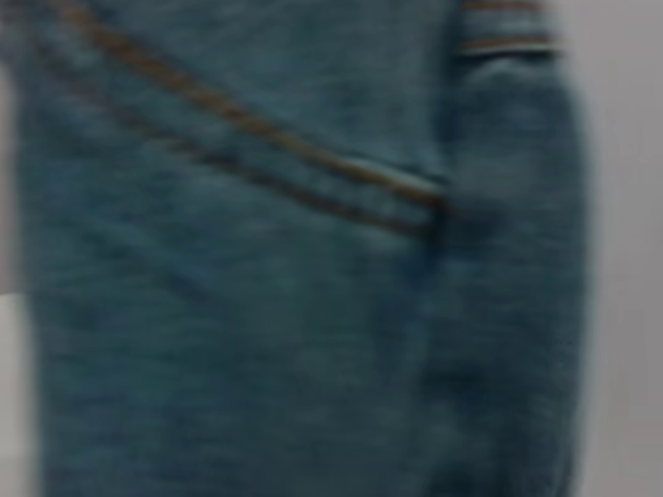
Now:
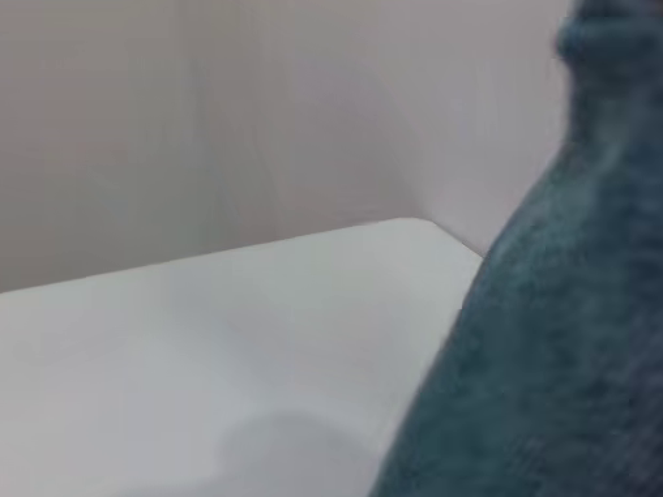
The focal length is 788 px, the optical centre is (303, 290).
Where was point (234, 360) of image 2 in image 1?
out of view
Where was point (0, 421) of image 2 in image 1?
out of view
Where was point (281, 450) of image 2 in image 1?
out of view
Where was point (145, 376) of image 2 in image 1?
out of view
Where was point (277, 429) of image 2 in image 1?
out of view
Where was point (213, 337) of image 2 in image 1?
out of view
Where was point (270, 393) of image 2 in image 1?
out of view
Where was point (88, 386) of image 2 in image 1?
out of view
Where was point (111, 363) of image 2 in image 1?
out of view
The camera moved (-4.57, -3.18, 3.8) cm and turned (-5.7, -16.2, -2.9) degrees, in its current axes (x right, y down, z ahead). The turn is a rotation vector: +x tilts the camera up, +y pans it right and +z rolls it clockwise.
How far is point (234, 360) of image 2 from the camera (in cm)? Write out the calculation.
Match in image 1: out of view, so can't triangulate
Depth by eye ≈ 50.5 cm
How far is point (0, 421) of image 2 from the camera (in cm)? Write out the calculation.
Match in image 1: out of view, so can't triangulate
Depth by eye ≈ 45.3 cm
